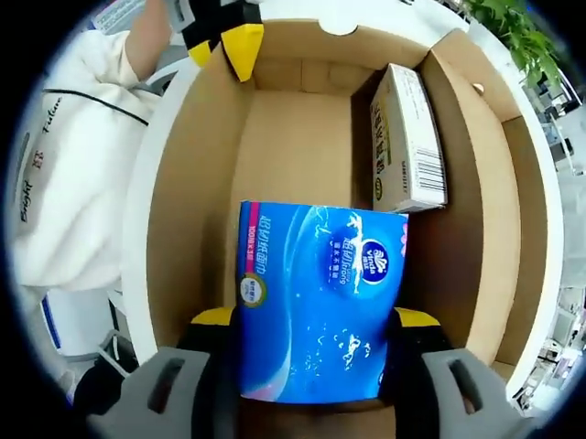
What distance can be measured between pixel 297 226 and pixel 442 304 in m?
0.106

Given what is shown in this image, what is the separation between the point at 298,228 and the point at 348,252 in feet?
0.087

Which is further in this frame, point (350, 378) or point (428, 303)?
point (428, 303)

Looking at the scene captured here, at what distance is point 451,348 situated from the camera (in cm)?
5.1

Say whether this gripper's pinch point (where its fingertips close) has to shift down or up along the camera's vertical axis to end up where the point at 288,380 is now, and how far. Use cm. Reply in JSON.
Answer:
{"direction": "down", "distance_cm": 3.5}

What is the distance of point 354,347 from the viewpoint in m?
0.089

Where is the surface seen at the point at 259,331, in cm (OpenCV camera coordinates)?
(-2.6, 5.7, 8.8)

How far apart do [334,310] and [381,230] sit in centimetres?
4.6

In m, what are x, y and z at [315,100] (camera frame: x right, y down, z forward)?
(0.008, -0.135, 0.181)

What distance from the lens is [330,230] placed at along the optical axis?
0.293ft

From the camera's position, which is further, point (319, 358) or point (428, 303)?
point (428, 303)

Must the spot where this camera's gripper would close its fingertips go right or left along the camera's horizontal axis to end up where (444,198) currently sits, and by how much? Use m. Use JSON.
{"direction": "right", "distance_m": 0.079}

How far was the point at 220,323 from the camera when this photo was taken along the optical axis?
0.080 m

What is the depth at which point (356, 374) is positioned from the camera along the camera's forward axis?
0.279 ft

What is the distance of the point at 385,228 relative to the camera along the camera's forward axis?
9.1 cm

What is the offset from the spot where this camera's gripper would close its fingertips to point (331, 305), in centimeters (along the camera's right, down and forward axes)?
(0.0, -1.5, -3.9)

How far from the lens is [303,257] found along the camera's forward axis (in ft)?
0.289

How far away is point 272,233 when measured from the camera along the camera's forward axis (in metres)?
0.088

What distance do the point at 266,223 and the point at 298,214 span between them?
1.6cm

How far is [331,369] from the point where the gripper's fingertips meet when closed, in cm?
5.1

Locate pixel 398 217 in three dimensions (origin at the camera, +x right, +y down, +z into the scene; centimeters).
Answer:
(4.7, -0.3, 9.2)

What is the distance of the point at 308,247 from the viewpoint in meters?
0.088

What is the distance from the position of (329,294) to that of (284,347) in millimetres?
39

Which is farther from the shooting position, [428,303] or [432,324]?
[428,303]

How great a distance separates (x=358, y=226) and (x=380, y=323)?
5.6 centimetres
